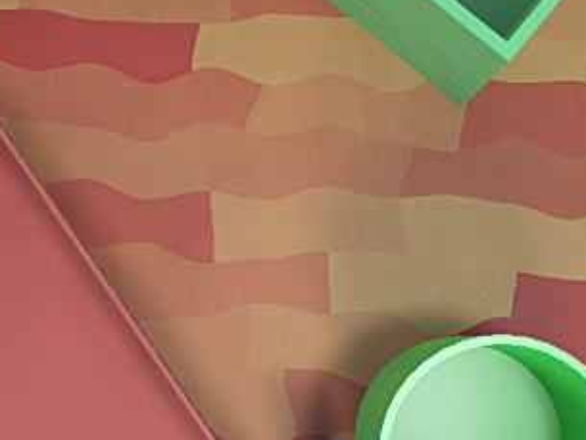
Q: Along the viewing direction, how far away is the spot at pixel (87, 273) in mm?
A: 733 millimetres
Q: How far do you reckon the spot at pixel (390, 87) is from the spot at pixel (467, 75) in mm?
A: 62 millimetres
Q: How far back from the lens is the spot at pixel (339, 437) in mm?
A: 736 millimetres
